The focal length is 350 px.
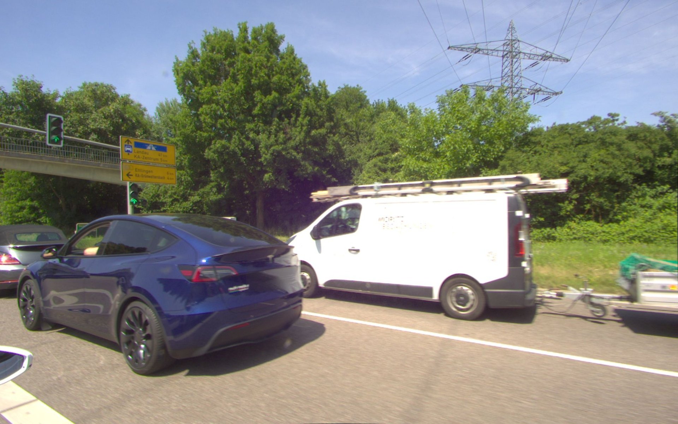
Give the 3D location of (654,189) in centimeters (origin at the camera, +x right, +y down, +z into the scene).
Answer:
(1430, -128, 1572)

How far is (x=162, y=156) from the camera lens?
792 inches

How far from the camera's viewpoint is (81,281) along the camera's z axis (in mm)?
4144

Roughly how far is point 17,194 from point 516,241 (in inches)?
1741

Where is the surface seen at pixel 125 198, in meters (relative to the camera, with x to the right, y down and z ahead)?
(-24.54, -2.23, 39.76)

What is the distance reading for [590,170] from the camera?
14.7 m

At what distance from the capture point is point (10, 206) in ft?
109

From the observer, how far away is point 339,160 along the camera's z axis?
935 inches

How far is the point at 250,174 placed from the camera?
85.4 feet

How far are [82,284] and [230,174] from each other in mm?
19438

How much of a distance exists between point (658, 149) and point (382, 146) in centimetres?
1487

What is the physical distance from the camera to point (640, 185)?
17.0 metres

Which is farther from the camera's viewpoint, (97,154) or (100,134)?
(97,154)

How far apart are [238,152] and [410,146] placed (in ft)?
34.2

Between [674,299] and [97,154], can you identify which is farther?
[97,154]

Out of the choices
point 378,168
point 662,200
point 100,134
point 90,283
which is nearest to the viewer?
point 90,283

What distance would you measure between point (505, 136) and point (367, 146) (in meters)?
13.1

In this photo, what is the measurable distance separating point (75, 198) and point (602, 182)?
39.5 m

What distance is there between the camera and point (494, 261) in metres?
5.06

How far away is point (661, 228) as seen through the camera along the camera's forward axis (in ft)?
43.6

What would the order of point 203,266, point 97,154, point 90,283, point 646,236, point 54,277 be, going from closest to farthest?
point 203,266, point 90,283, point 54,277, point 646,236, point 97,154

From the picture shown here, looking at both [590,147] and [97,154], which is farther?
[97,154]

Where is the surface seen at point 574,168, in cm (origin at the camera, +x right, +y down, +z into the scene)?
(1042, -213, 1540)
